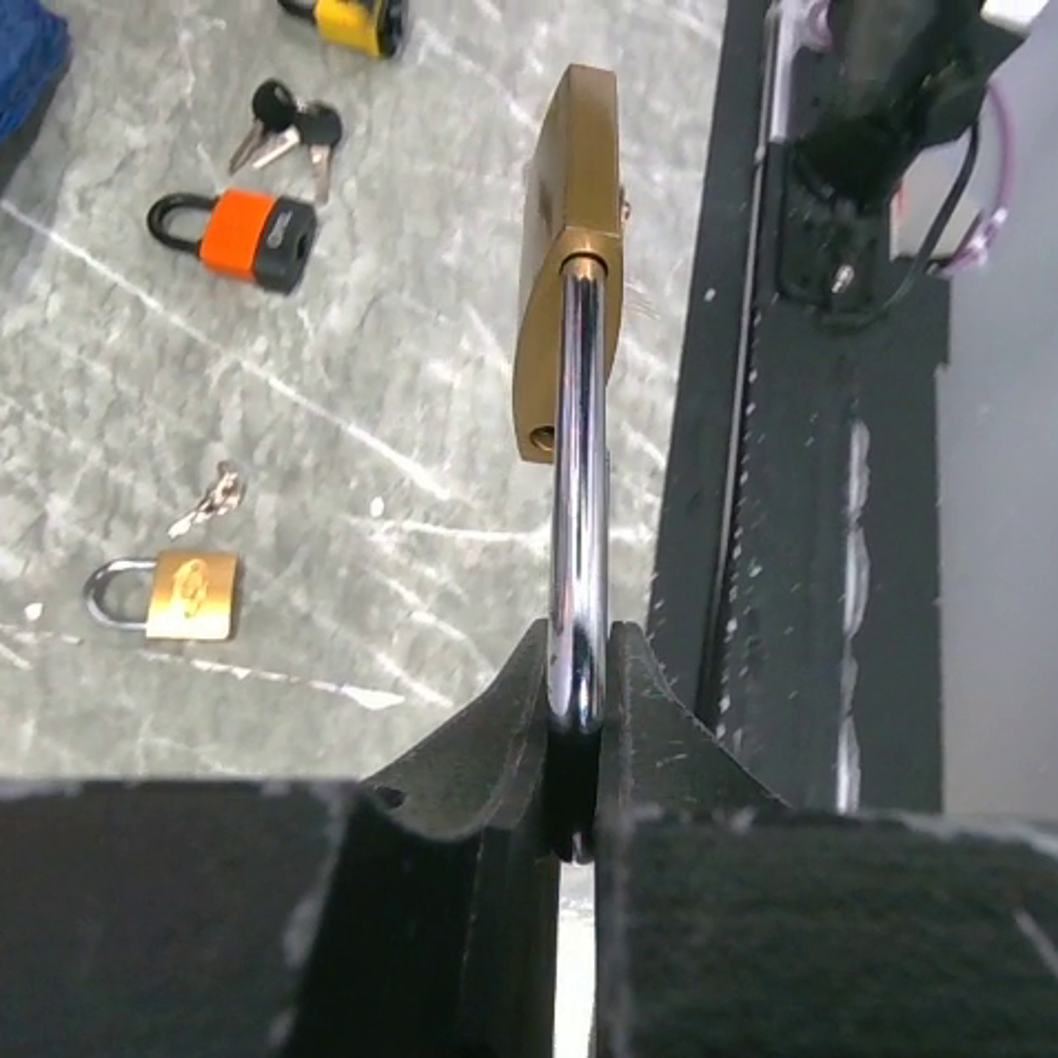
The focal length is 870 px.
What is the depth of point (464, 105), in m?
0.49
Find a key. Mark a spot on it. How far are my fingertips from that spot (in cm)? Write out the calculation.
Where the fingertips would meet: at (594, 641), depth ≈ 14.9 cm
Key: at (273, 105), depth ≈ 43.9 cm
Ahead = object depth - fingertip depth = 43.9 - 14.9 = 29.0 cm
Right of the fingertips ≈ -17.5 cm
Down from the fingertips ≈ -23.8 cm
Total distance = √(ahead² + right² + down²) = √(29.0² + (-17.5)² + (-23.8)²) = 41.4 cm
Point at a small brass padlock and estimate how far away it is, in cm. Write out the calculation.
Position in the image: (196, 582)
Edges: (85, 595), (234, 595)
Size in pixels = 234 - 85 = 149 px
Actual size ≈ 6.0 cm
Depth = focal length × actual size / size in pixels = 870 × 6.0 / 149 = 35.0 cm
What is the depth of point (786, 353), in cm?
48.6
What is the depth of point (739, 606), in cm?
42.9
